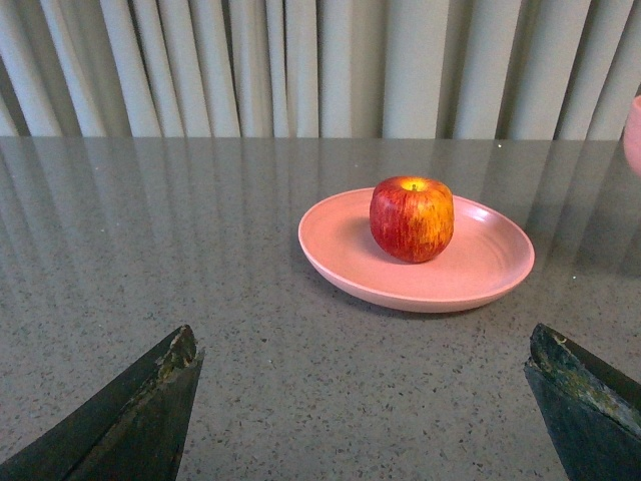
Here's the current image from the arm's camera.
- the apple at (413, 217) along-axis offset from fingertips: 0.197 m
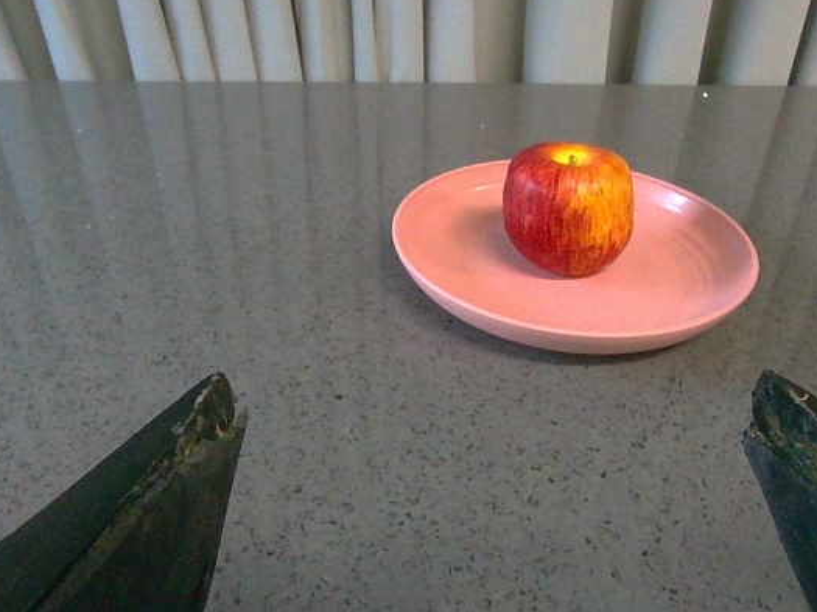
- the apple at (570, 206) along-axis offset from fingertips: 0.196 m
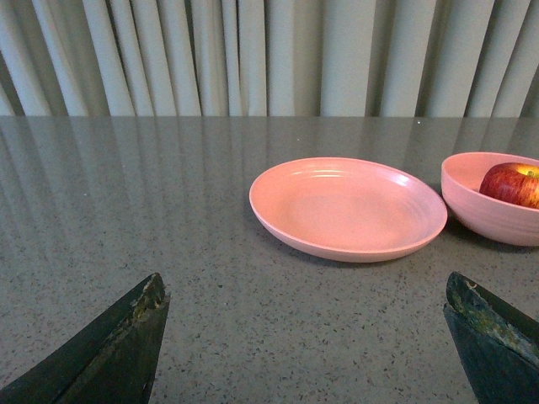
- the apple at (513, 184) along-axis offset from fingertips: 0.194 m
